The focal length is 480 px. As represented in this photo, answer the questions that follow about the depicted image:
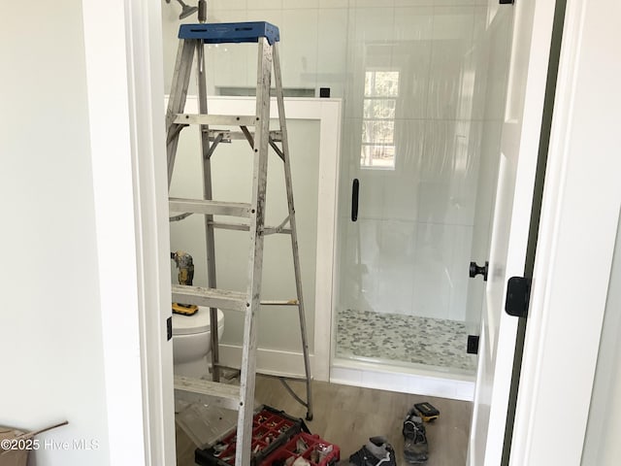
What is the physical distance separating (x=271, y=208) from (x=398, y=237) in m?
1.07

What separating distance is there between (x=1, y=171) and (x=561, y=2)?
110 centimetres

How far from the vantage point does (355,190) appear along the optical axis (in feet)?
9.37

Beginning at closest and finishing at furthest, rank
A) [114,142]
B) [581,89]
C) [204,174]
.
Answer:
[581,89] → [114,142] → [204,174]

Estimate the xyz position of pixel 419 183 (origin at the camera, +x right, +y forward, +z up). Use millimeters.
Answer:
(713, 3143, 326)

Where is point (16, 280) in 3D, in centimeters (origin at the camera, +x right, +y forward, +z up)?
(-62, 102, -10)

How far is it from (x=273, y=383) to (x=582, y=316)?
80.3 inches

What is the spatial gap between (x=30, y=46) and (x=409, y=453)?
1.94 m

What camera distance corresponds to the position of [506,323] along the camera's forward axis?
36.6 inches

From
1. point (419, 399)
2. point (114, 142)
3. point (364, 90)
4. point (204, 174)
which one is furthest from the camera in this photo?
point (364, 90)

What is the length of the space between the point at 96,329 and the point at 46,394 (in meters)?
0.23

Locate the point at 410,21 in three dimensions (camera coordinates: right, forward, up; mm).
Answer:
(605, 2896, 1271)

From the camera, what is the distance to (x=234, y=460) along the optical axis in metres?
1.80

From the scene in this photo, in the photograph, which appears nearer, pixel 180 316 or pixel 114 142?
pixel 114 142

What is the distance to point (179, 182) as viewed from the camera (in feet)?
8.59

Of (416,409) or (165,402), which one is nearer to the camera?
(165,402)

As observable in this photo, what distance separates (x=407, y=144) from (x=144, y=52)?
2.42 m

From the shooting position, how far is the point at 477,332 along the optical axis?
2.45m

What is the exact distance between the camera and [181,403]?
2131mm

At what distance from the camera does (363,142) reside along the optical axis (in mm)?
3135

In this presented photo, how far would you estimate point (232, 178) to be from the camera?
256 centimetres

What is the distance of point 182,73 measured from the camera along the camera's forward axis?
1.64 meters

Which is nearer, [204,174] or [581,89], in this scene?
[581,89]
